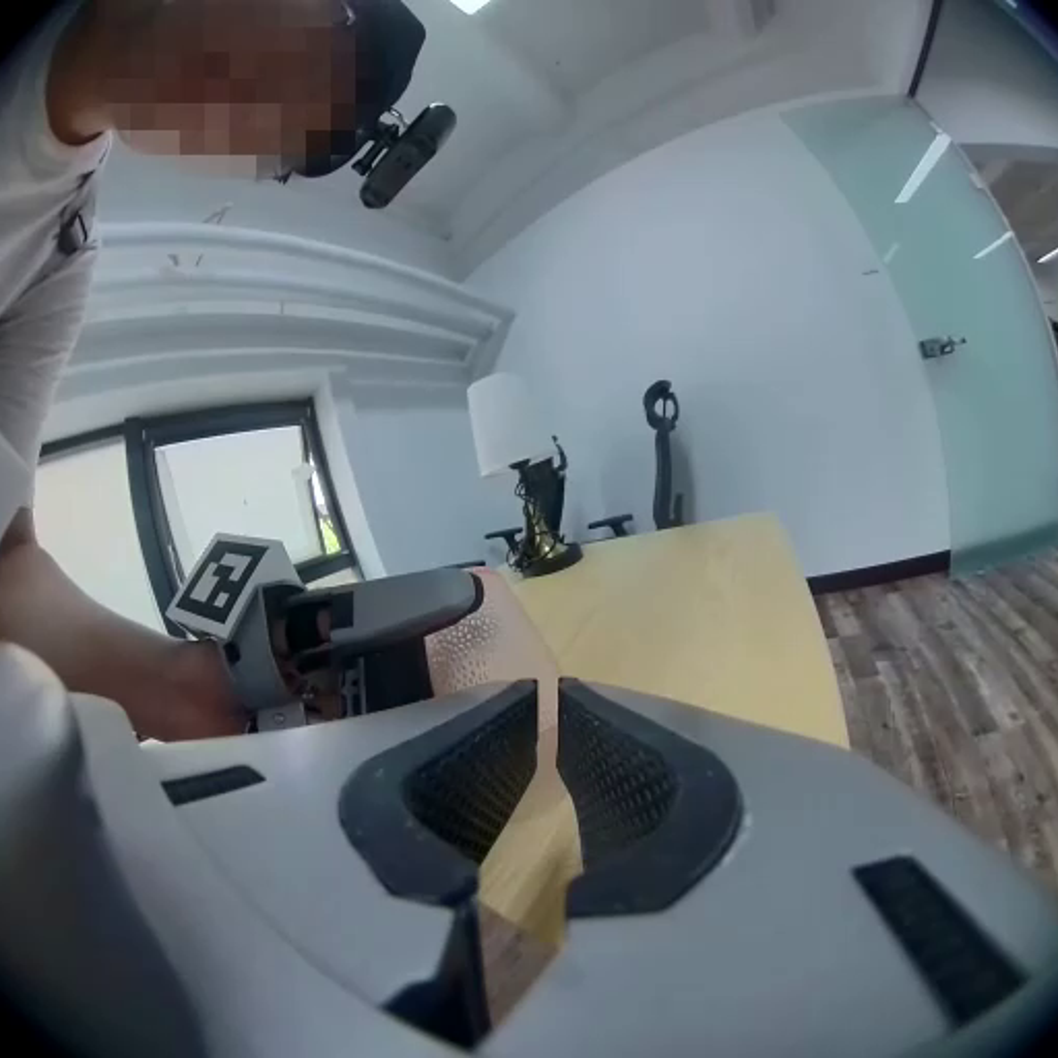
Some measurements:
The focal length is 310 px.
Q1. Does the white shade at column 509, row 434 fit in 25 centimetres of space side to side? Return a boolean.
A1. True

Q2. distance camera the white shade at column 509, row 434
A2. I'd say 52.7 centimetres.

